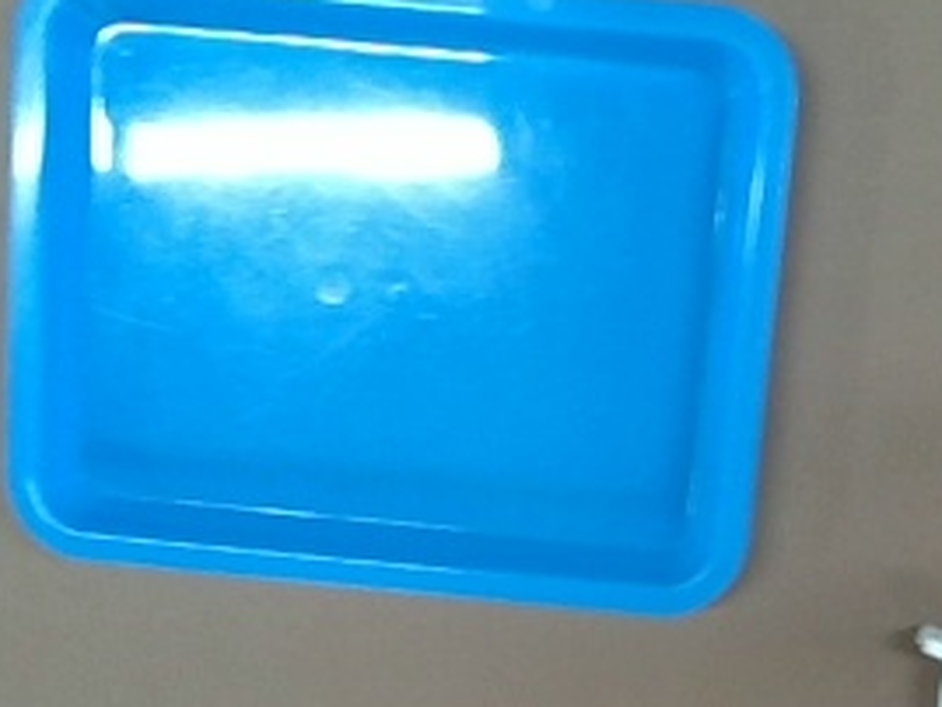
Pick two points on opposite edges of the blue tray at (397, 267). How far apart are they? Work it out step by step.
Actual span ~ 33.4 cm
Opposite edges: (10, 250), (771, 315)
Apparent span = sqrt((771 - 10)**2 + (315 - 250)**2) = 764 px
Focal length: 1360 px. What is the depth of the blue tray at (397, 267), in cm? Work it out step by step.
Distance = focal length * actual span / apparent span = 1360 * 33.4 / 764 = 59.5 cm
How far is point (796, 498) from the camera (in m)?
0.628
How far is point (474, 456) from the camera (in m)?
0.627
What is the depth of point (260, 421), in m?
0.627
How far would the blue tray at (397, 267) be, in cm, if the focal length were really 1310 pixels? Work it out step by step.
Distance = focal length * actual span / apparent span = 1310 * 33.4 / 764 = 57.3 cm
